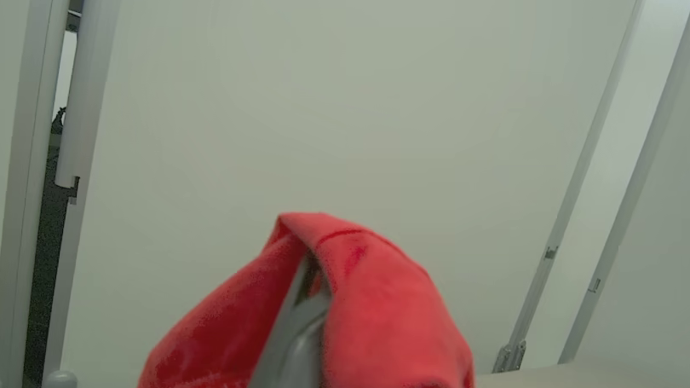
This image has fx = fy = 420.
Q: What's the camera depth reading for pixel (504,110)?
A: Looks like 33.9 inches.
Q: Depth reading at pixel (324,38)?
A: About 23.6 inches from the camera.
Q: Pixel (71,301) from pixel (679,8), distance?
A: Approximately 55.3 inches.
Q: How far off is pixel (288,26) from whoever took this picture?
A: I'd estimate 22.3 inches.
